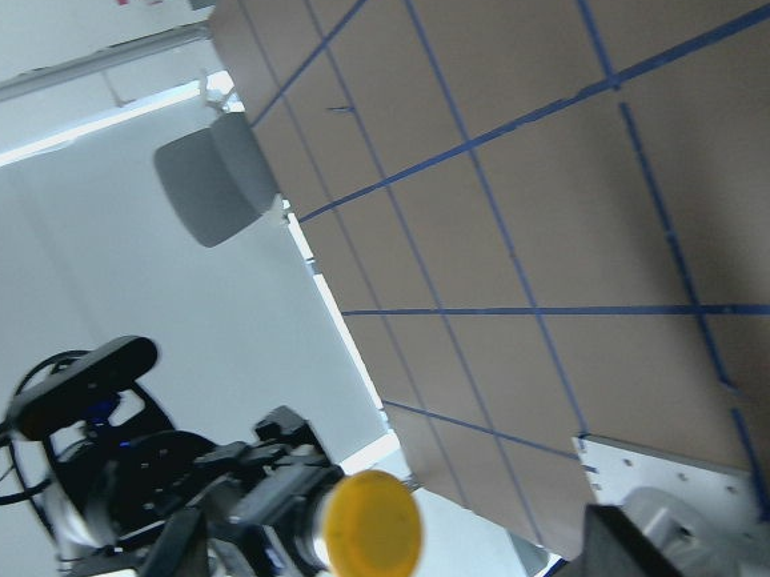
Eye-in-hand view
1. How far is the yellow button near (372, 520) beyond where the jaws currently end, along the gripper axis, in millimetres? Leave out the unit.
100
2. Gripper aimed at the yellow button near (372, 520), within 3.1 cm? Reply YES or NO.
NO.
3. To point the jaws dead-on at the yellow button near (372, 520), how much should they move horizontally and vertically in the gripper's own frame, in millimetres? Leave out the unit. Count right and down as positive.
(-1, 48)
